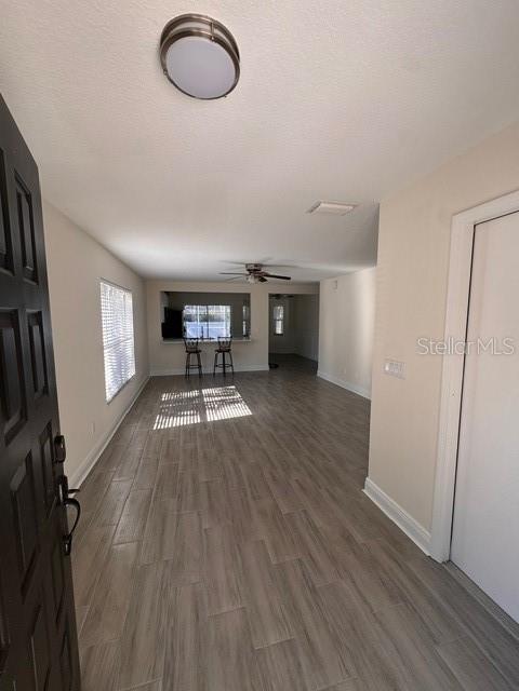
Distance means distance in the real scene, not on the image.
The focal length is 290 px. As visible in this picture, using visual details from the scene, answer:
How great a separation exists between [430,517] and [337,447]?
156 centimetres

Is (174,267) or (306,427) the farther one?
(174,267)

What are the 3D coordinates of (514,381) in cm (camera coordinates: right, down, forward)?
(131, 19, 147)

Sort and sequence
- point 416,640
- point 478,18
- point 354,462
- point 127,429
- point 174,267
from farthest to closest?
1. point 174,267
2. point 127,429
3. point 354,462
4. point 416,640
5. point 478,18

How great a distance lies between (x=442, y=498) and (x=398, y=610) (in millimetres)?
671

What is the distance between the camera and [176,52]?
0.91m

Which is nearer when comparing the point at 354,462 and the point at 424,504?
the point at 424,504

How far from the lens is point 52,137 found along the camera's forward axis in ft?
4.72

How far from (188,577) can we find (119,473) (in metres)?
1.52

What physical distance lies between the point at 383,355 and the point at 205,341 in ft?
19.6

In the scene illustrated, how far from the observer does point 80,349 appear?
279 cm

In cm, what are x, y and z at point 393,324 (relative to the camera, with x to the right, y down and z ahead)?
(103, -16, 221)

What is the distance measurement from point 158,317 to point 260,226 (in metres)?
5.25

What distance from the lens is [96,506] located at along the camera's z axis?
2.35 m

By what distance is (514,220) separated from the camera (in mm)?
1452

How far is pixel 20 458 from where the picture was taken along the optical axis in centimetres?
73

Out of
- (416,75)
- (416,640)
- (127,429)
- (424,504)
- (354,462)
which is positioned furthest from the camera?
(127,429)

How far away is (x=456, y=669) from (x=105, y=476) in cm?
284

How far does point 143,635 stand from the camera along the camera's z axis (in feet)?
4.57

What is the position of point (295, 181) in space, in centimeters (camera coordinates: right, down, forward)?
(24, -109, 191)

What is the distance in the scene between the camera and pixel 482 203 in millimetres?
1527

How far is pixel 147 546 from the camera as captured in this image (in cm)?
194

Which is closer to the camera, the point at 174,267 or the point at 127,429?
the point at 127,429
